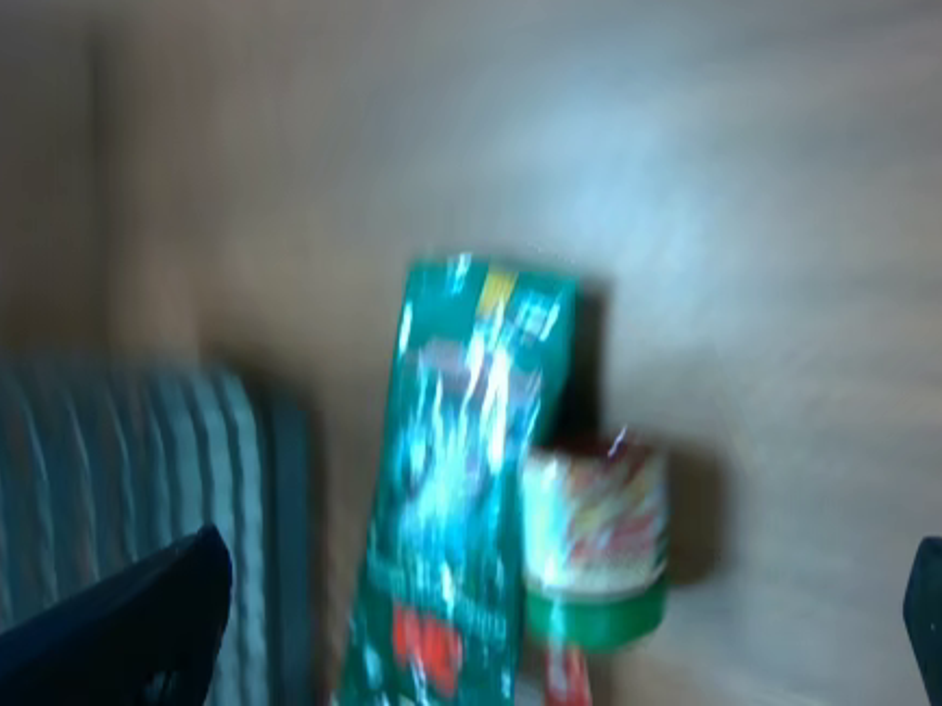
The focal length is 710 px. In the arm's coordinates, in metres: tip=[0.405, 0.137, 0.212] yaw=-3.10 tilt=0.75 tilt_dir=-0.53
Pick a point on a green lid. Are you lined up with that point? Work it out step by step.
Green lid: pixel (587, 626)
Where the gripper would land if it went straight down: (929, 381)
Error right in the image ≈ -0.122 m
Error up in the image ≈ -0.114 m
Image right, in the arm's axes = (cos(yaw), sin(yaw)) = (cos(-3.10), sin(-3.10)) = (-0.999, -0.042)
Image up, in the arm's axes = (-sin(yaw), cos(yaw)) = (0.042, -0.999)
Move = error right × image right + error up × image up = -0.122 × (-0.999, -0.042) + (-0.114) × (0.042, -0.999) = (0.117, 0.119) m
Target = tip + move = (0.405, 0.137) + (0.117, 0.119) = (0.522, 0.256) m
Length of the move = √(0.117² + 0.119²) = 0.167 m
Lined up (within 0.02 m)? 0.167 ≥ 0.02, so no
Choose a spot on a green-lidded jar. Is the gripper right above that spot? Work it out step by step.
Green-lidded jar: pixel (597, 476)
Where the gripper would land if it went straight down: (929, 381)
Error right in the image ≈ -0.118 m
Error up in the image ≈ -0.046 m
Image right, in the arm's axes = (cos(yaw), sin(yaw)) = (cos(-3.10), sin(-3.10)) = (-0.999, -0.042)
Image up, in the arm's axes = (-sin(yaw), cos(yaw)) = (0.042, -0.999)
Move = error right × image right + error up × image up = -0.118 × (-0.999, -0.042) + (-0.046) × (0.042, -0.999) = (0.116, 0.051) m
Target = tip + move = (0.405, 0.137) + (0.116, 0.051) = (0.521, 0.188) m
Length of the move = √(0.116² + 0.051²) = 0.127 m
Lined up (within 0.02 m)? 0.127 ≥ 0.02, so no
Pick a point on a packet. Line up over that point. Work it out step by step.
Packet: pixel (480, 359)
Where the gripper would land if it went straight down: (929, 381)
Error right in the image ≈ -0.214 m
Error up in the image ≈ -0.006 m (measured parallel to the ground, though from here the point appears above the landing spot)
Image right, in the arm's axes = (cos(yaw), sin(yaw)) = (cos(-3.10), sin(-3.10)) = (-0.999, -0.042)
Image up, in the arm's axes = (-sin(yaw), cos(yaw)) = (0.042, -0.999)
Move = error right × image right + error up × image up = -0.214 × (-0.999, -0.042) + (-0.006) × (0.042, -0.999) = (0.214, 0.015) m
Target = tip + move = (0.405, 0.137) + (0.214, 0.015) = (0.619, 0.152) m
Length of the move = √(0.214² + 0.015²) = 0.215 m
Lined up to begin with (within 0.02 m)? 0.215 ≥ 0.02, so no
